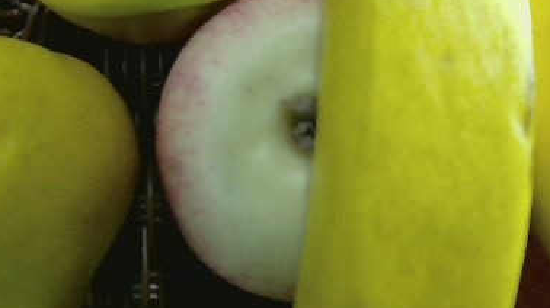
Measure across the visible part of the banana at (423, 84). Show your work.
Physical size ~ 3.7 cm
Edges: (322, 67), (532, 104)
Apparent size = sqrt((532 - 322)**2 + (104 - 67)**2) = 213 px
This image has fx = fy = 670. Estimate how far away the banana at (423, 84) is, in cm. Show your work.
Distance = focal length * physical size / apparent size = 670 * 3.7 / 213 = 11.6 cm
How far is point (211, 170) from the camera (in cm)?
13.9
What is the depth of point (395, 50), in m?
0.115
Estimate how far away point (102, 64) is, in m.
0.206
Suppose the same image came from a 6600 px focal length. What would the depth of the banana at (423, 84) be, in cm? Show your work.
Distance = focal length * physical size / apparent size = 6600 * 3.7 / 213 = 114.6 cm
